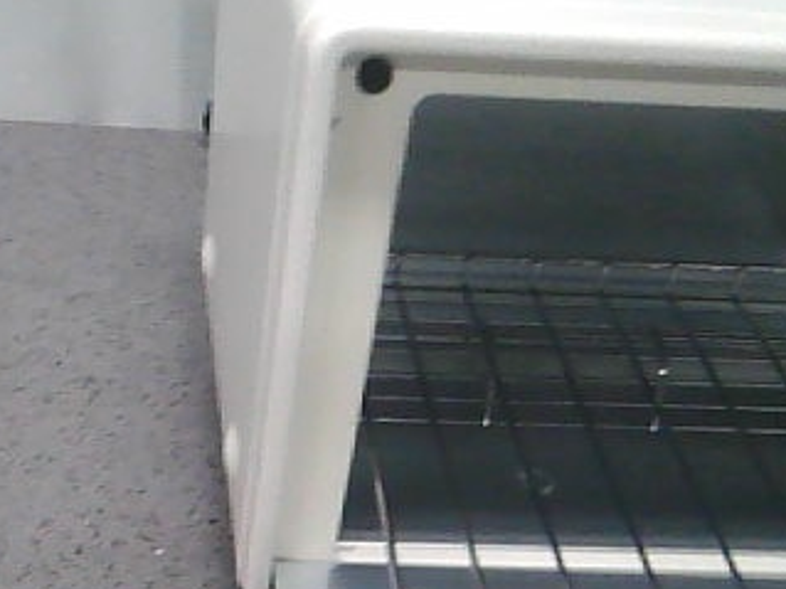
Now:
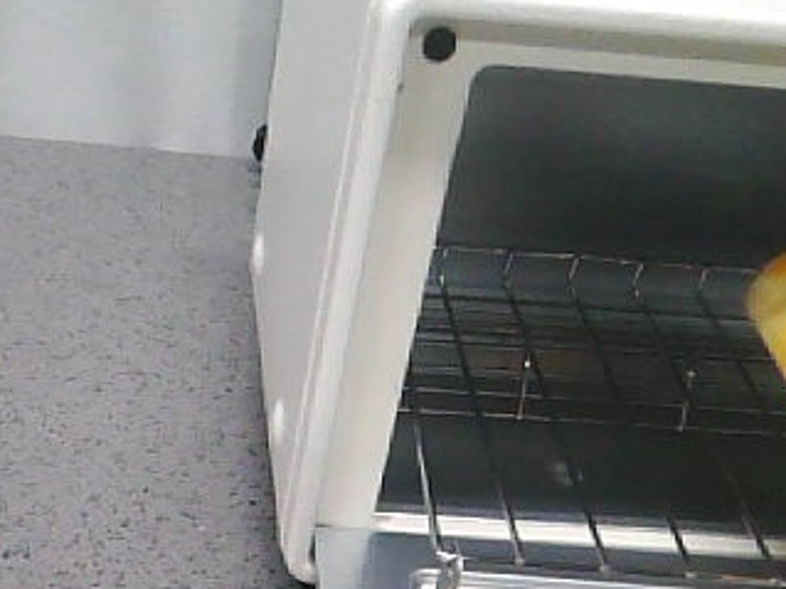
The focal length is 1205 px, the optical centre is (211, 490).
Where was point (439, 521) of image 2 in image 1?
[400, 550]
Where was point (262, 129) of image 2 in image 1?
[209, 110]
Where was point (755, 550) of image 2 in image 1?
[726, 569]
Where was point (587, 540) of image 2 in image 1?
[552, 566]
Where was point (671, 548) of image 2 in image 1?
[638, 569]
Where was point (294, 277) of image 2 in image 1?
[246, 294]
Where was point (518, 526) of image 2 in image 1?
[481, 551]
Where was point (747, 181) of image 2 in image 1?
[714, 161]
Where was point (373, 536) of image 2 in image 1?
[334, 569]
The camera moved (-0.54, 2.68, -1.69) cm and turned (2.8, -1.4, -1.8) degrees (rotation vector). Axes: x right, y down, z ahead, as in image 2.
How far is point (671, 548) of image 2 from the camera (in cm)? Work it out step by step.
Same point in image 1: (638, 569)
Lens distortion: small
With the camera's turn undone = (638, 569) rotated by (-2.8, 1.4, 1.8) degrees = (670, 643)
Shift in y = 643 - 548 = 95 px
Pixels from centre = 643 - 490 = 153 px
Depth = (focal length · move down - pixels from centre · move ahead) / shift = (1205 · 2.68 - 153 · (-1.69)) / 95 = (3229.4 - (-258.57)) / 95 = 3487.97 / 95 = 36.7 cm
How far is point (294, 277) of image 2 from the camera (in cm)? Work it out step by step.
Same point in image 1: (246, 294)
Lens distortion: small
With the camera's turn undone = (246, 294) rotated by (-2.8, 1.4, 1.8) degrees = (280, 355)
Shift in y = 355 - 277 = 78 px
Pixels from centre = 355 - 490 = -135 px
Depth = (focal length · move down - pixels from centre · move ahead) / shift = (1205 · 2.68 - (-135) · (-1.69)) / 78 = (3229.4 - 228.15) / 78 = 3001.25 / 78 = 38.5 cm
